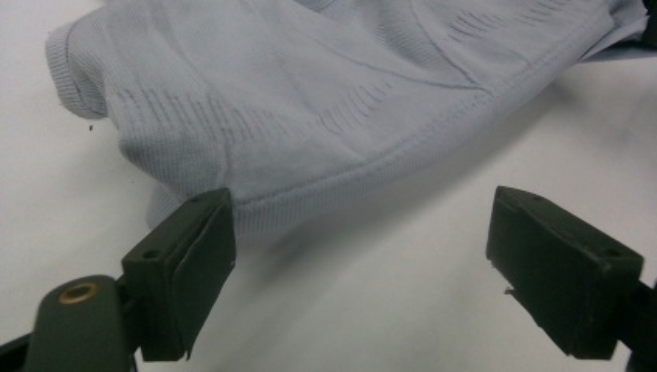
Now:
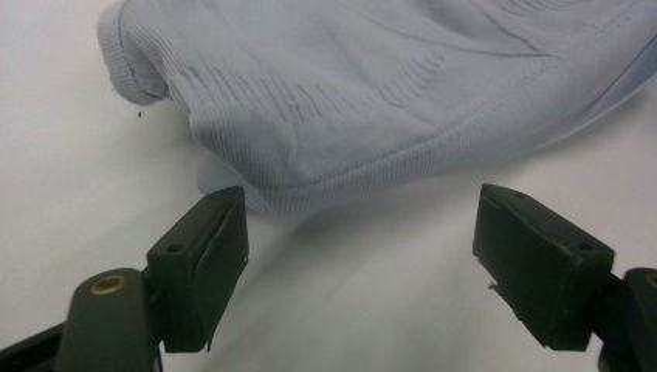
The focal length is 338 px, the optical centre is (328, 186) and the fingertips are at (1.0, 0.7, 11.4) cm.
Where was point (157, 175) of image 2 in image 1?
[116, 195]
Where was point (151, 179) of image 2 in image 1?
[110, 199]
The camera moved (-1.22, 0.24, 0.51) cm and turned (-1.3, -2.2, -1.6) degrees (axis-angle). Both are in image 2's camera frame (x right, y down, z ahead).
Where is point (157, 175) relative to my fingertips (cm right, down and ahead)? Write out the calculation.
Match in image 1: (116, 195)
Lens distortion: small
Without the rotation = (116, 195) rotated by (1.3, 2.2, 1.6) degrees = (134, 182)
Disparity in x = 134 - 157 = -23 px
Pixels from centre = 134 - 328 = -194 px
Depth = (focal length * move right - pixels from centre * move ahead) / disparity = (338 * (-1.22) - (-194) * 0.51) / (-23) = (-412.36 - (-98.94)) / (-23) = -313.42 / (-23) = 13.6 cm
Right of the camera = (x - centre x) * depth / focal length = (157 - 328) * 13.6 / 338 = -6.9 cm
Down from the camera = (y - centre y) * depth / focal length = (175 - 186) * 13.6 / 338 = -0.4 cm
Offset = (right, down, depth) - fingertips = (-6.9, -0.4, 13.6) - (1.0, 0.7, 11.4) = (-7.9, -1.1, 2.2) cm
Between the fingers? no
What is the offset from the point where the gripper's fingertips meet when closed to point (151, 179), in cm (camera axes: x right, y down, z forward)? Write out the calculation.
Match in image 1: (110, 199)
Lens distortion: small
Without the rotation = (110, 199) rotated by (1.3, 2.2, 1.6) degrees = (128, 185)
Disparity in x = 128 - 151 = -23 px
Pixels from centre = 128 - 328 = -200 px
Depth = (focal length * move right - pixels from centre * move ahead) / disparity = (338 * (-1.22) - (-200) * 0.51) / (-23) = (-412.36 - (-102)) / (-23) = -310.36 / (-23) = 13.5 cm
Right of the camera = (x - centre x) * depth / focal length = (151 - 328) * 13.5 / 338 = -7.1 cm
Down from the camera = (y - centre y) * depth / focal length = (179 - 186) * 13.5 / 338 = -0.3 cm
Offset = (right, down, depth) - fingertips = (-7.1, -0.3, 13.5) - (1.0, 0.7, 11.4) = (-8.1, -1.0, 2.1) cm
Between the fingers? no
